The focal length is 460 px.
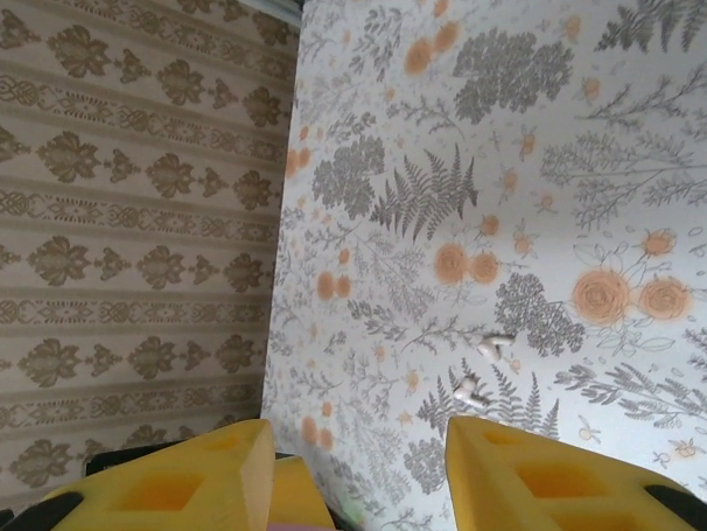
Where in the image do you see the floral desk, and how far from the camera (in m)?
(585, 160), 0.355 m

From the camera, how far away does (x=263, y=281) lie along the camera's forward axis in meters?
0.809

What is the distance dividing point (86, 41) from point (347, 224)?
1.421 ft

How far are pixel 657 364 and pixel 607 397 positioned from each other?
0.043 m

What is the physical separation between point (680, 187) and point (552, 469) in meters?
0.311

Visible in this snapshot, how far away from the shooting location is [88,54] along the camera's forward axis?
0.613 m

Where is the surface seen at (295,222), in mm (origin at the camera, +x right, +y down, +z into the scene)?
(-88, -66, 697)

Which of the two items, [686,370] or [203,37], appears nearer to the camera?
[686,370]

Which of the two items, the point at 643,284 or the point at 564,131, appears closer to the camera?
the point at 643,284

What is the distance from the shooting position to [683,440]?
293 millimetres

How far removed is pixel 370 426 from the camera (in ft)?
1.751

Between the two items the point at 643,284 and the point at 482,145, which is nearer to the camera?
the point at 643,284

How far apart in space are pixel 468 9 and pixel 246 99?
42.1 cm

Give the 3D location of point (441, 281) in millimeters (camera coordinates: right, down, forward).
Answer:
(89, 16, 463)

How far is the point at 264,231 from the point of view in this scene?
0.801 m

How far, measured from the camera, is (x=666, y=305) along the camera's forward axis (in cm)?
30.6

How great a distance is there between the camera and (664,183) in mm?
311

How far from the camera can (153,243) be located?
69.1cm
